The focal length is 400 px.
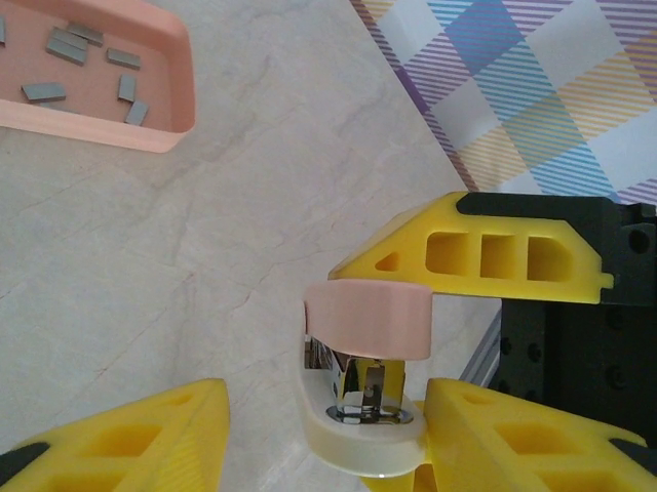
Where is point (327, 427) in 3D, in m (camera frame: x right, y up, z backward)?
(0.001, -0.037, -0.082)

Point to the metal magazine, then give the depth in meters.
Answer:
(363,396), 0.088 meters

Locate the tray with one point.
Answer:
[154, 128]

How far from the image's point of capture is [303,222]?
43.3 centimetres

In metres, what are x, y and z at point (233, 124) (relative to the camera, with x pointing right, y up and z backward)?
(-0.093, 0.128, -0.420)

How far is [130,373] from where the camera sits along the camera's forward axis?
11.40 inches

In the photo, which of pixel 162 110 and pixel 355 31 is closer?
pixel 162 110

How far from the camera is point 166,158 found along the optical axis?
14.29 inches

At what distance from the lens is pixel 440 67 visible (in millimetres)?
665

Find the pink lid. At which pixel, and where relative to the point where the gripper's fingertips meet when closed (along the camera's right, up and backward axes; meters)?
[368,321], offset (0.008, 0.020, 0.010)

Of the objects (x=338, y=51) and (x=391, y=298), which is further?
(x=338, y=51)

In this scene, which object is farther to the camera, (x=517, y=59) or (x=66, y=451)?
(x=517, y=59)

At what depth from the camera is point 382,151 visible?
1.833 feet

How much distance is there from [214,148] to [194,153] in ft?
0.07

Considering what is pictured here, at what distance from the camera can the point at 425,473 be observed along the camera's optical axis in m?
0.10

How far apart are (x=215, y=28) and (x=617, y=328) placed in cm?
48.0

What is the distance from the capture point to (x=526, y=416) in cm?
7.0

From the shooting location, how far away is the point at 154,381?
297mm

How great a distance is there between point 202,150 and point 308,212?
0.13 metres

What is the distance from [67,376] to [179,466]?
0.26m
